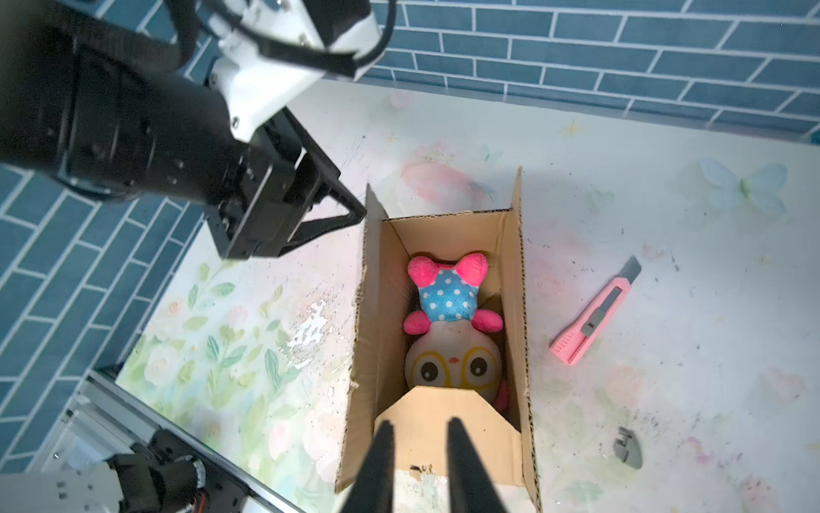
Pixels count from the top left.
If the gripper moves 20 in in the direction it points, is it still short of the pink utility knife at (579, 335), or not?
Nope

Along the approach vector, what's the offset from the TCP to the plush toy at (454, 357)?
About 19.9 cm along the axis.

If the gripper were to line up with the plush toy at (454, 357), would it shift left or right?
Pretty sure it's right.

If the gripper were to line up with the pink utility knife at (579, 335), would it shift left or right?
Right!

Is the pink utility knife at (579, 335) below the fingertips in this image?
Nope.

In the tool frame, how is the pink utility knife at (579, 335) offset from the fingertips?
Move 22.8 cm right, 16.9 cm down and 25.4 cm forward.

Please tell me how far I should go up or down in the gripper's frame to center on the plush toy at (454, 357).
The TCP, moving up or down in the gripper frame to center on the plush toy at (454, 357), needs to go 15.3 cm down.

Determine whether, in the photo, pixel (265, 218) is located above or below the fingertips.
In the photo, pixel (265, 218) is above the fingertips.

